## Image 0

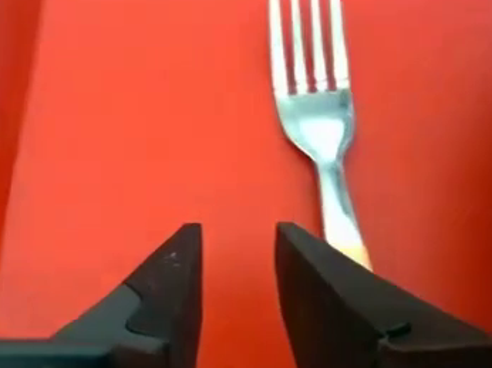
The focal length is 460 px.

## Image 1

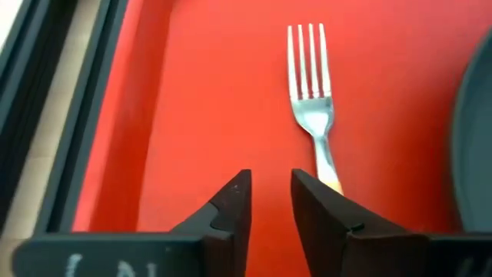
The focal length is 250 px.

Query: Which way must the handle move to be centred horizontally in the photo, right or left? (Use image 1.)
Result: Left
